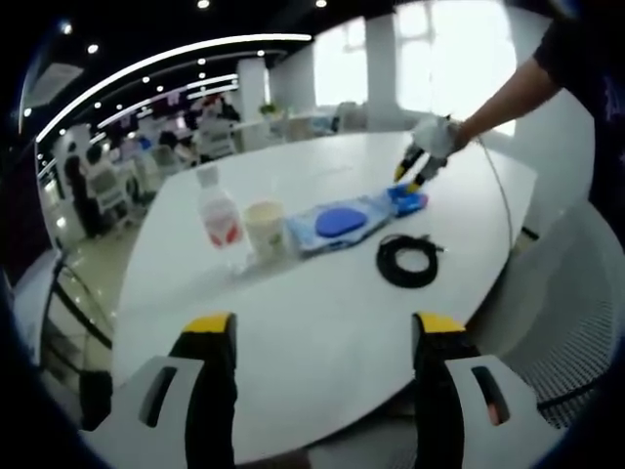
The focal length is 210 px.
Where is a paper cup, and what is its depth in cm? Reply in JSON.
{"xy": [264, 219], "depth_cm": 30.4}
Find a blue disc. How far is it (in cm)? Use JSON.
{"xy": [335, 222], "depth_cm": 40.5}
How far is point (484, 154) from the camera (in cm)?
109.3
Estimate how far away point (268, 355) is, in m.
0.21
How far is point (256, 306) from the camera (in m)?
0.27
